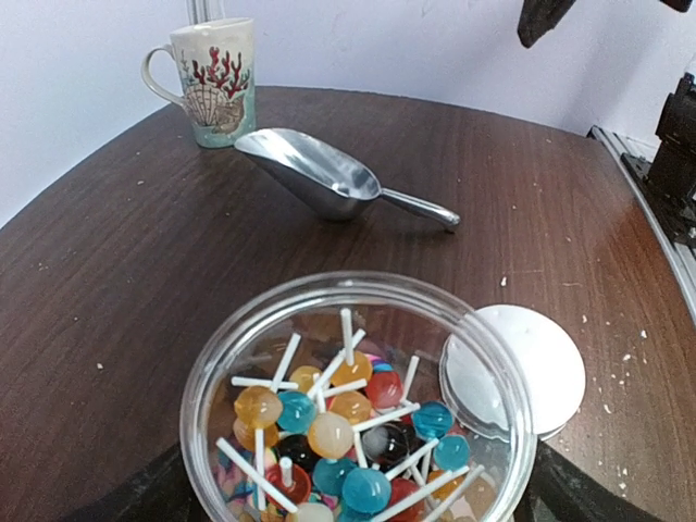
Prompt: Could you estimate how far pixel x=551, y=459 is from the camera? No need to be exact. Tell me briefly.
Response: About 0.07 metres.

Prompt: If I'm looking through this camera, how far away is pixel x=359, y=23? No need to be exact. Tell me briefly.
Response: I'd estimate 0.51 metres.

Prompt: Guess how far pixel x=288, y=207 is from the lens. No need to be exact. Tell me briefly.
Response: Estimated at 0.30 metres.

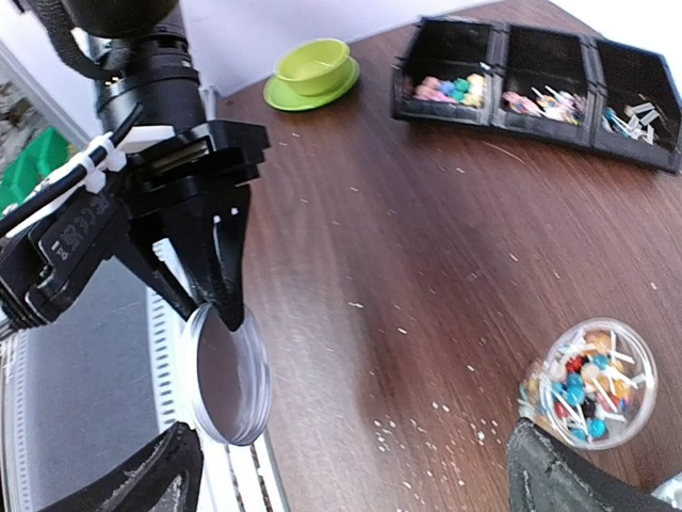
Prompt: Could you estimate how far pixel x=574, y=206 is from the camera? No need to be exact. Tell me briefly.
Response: About 0.34 metres.

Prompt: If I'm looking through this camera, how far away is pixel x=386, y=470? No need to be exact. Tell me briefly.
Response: I'd estimate 0.27 metres.

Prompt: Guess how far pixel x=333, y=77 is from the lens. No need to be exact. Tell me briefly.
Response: Estimated at 0.48 metres.

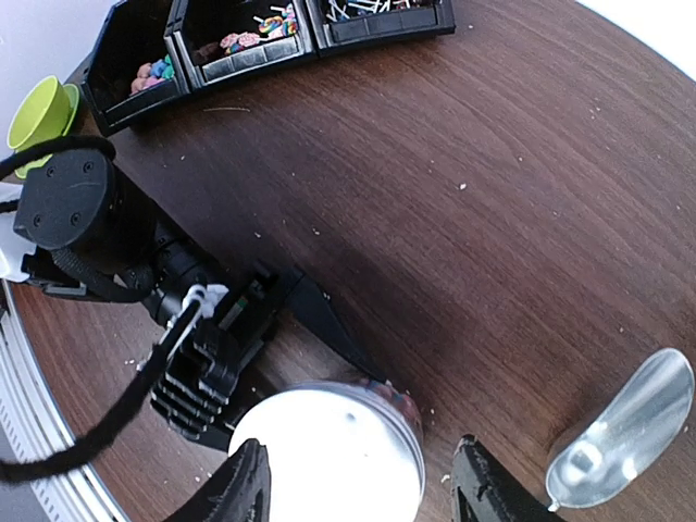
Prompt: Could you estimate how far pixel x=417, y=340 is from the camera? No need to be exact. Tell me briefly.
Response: About 0.24 metres.

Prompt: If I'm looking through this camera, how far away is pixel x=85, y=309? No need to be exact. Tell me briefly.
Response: I'd estimate 0.30 metres.

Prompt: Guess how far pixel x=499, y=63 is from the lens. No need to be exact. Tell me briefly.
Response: Estimated at 0.28 metres.

